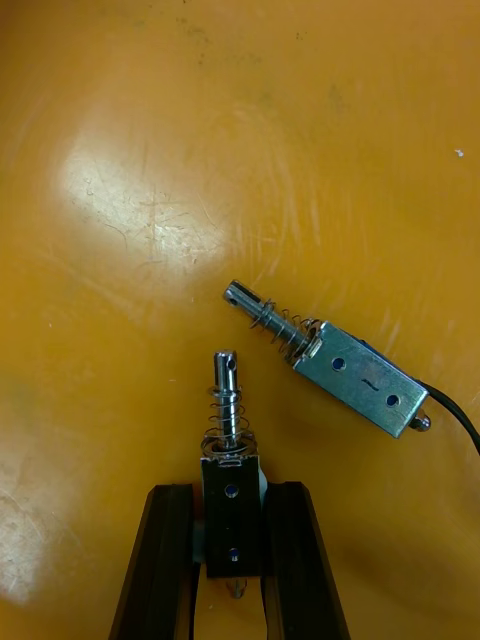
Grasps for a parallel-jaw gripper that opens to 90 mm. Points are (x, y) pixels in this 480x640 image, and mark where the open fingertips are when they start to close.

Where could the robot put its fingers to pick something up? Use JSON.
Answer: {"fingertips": [[270, 408], [351, 286]]}

